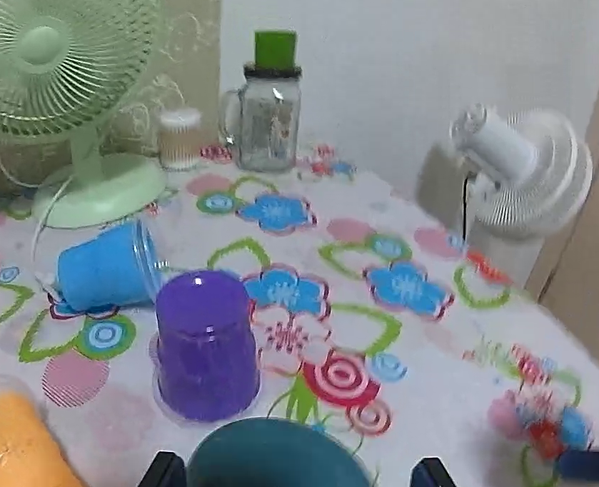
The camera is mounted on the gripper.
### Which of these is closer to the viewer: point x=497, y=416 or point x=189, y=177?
The nearer one is point x=497, y=416.

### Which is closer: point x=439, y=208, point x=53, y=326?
Point x=53, y=326, I think.

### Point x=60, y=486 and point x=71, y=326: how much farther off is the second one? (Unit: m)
Something like 0.153 meters.

